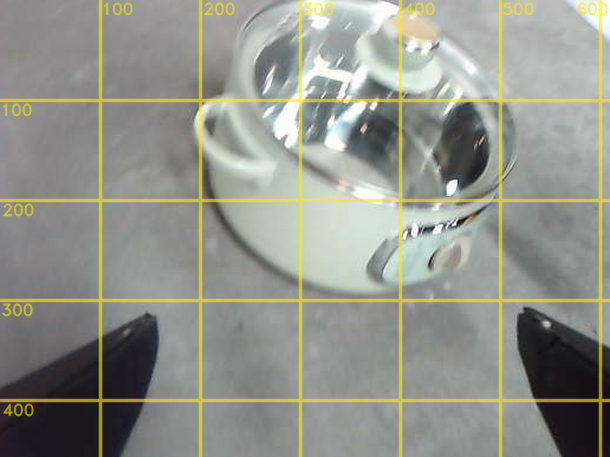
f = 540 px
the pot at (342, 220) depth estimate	0.37 metres
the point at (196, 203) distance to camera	0.48 metres
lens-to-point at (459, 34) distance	0.79 metres
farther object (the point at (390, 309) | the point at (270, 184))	the point at (390, 309)
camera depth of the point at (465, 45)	0.78 metres
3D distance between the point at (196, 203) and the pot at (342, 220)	0.17 metres
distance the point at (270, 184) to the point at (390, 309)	0.17 metres
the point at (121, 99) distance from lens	0.53 metres
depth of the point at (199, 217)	0.47 metres
